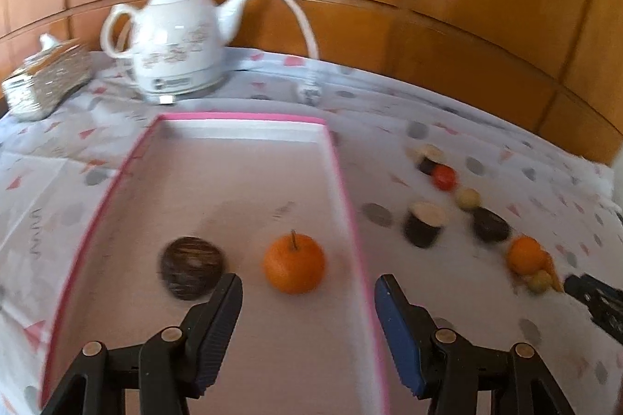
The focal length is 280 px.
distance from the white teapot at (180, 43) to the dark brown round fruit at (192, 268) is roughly 30.7 centimetres
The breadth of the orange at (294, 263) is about 3.9 centimetres.
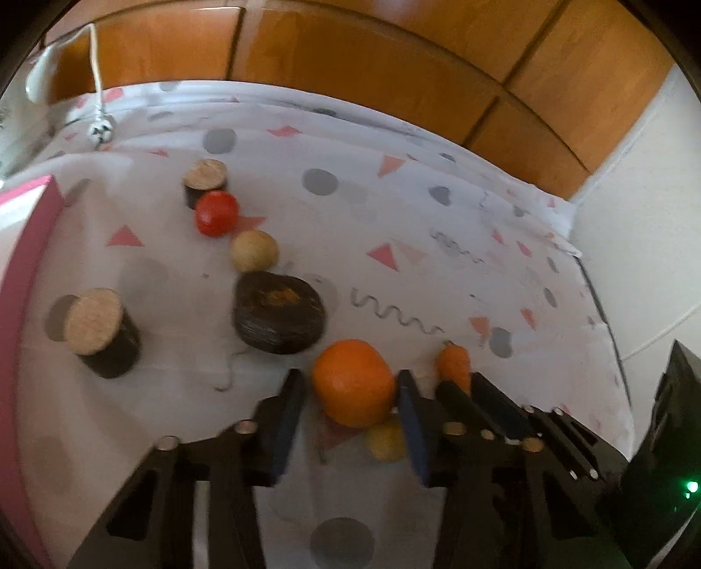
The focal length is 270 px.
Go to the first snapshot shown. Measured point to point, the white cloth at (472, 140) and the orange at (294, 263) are 35.0 centimetres apart.
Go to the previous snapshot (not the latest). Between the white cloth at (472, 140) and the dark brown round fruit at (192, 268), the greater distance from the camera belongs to the white cloth.
